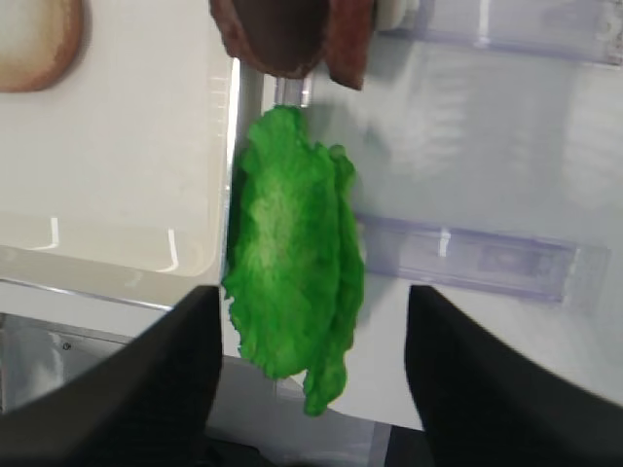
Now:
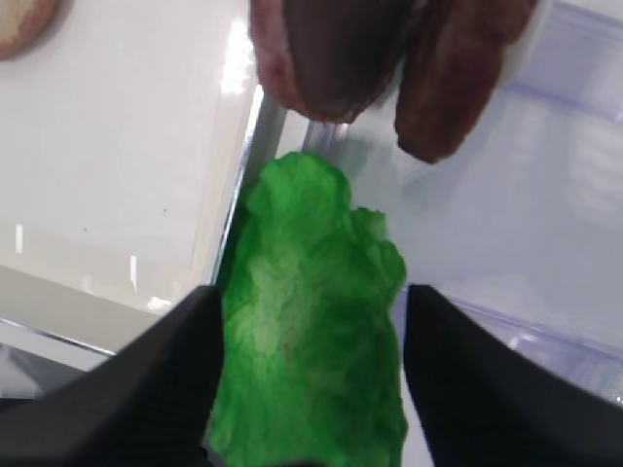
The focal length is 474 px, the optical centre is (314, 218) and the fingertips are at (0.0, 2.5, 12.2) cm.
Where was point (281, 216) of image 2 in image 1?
[265, 160]
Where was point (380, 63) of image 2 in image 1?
[317, 31]
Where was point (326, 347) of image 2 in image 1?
[307, 237]
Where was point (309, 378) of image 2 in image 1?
[298, 265]
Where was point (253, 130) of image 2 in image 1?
[236, 102]
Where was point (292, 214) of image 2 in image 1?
[272, 155]
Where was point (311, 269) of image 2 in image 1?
[289, 187]
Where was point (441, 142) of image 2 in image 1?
[351, 62]
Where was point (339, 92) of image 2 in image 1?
[285, 49]
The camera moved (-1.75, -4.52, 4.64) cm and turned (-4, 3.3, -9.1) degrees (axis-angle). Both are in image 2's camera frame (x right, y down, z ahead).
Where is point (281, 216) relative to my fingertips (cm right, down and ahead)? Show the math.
Match in image 1: (265, 160)
Lens distortion: small
Corrected for the turn = (265, 160) rotated by (4, -3.3, 9.1) degrees = (249, 116)
Parallax in y = 116 - 216 = -100 px
Pixels from centre = 116 - 218 = -102 px
Depth = (focal length * move down - pixels from centre * move ahead) / parallax = (474 * (-4.52) - (-102) * 4.64) / (-100) = (-2142.48 - (-473.28)) / (-100) = -1669.2 / (-100) = 16.7 cm
Right of the camera = (x - centre x) * depth / focal length = (281 - 314) * 16.7 / 474 = -1.2 cm
Down from the camera = (y - centre y) * depth / focal length = (216 - 218) * 16.7 / 474 = -0.1 cm
From the fingertips = (right, down, depth) - fingertips = (-1.2, -0.1, 16.7) - (0.0, 2.5, 12.2) = (-1.2, -2.6, 4.5) cm
Would the fingertips close on that exact spot? no
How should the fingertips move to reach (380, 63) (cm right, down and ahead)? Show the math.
Match in image 1: (317, 31)
Lens distortion: small
Corrected for the turn = (317, 31) rotated by (4, -3.3, 9.1) degrees = (323, -7)
Parallax in y = -7 - 63 = -70 px
Pixels from centre = -7 - 218 = -225 px
Depth = (focal length * move down - pixels from centre * move ahead) / parallax = (474 * (-4.52) - (-225) * 4.64) / (-70) = (-2142.48 - (-1044)) / (-70) = -1098.48 / (-70) = 15.7 cm
Right of the camera = (x - centre x) * depth / focal length = (380 - 314) * 15.7 / 474 = 2.2 cm
Down from the camera = (y - centre y) * depth / focal length = (63 - 218) * 15.7 / 474 = -5.1 cm
From the fingertips = (right, down, depth) - fingertips = (2.2, -5.1, 15.7) - (0.0, 2.5, 12.2) = (2.2, -7.6, 3.5) cm
Would the fingertips close on that exact spot? no
